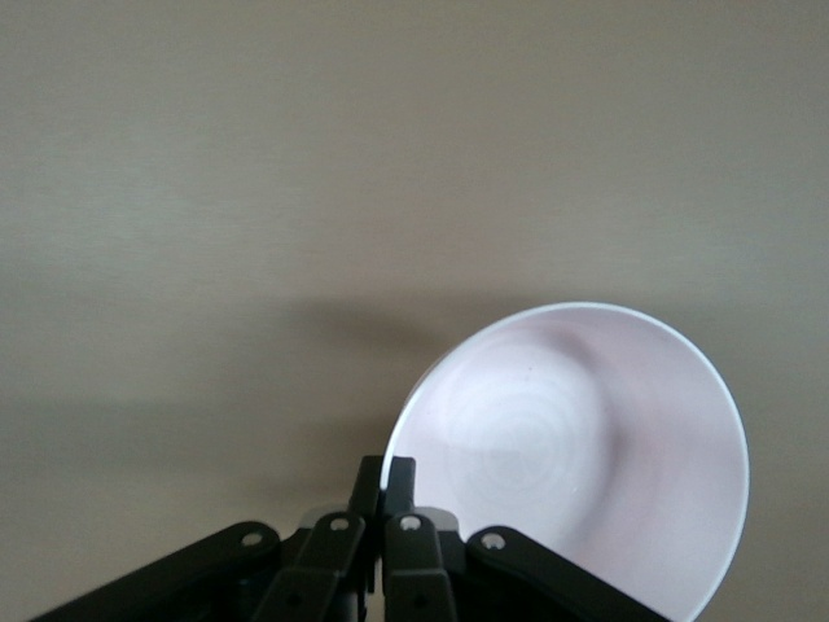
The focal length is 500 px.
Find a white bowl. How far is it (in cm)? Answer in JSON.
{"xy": [577, 426], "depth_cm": 19.8}
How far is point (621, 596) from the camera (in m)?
0.093
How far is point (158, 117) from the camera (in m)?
0.236
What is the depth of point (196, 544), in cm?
10.9
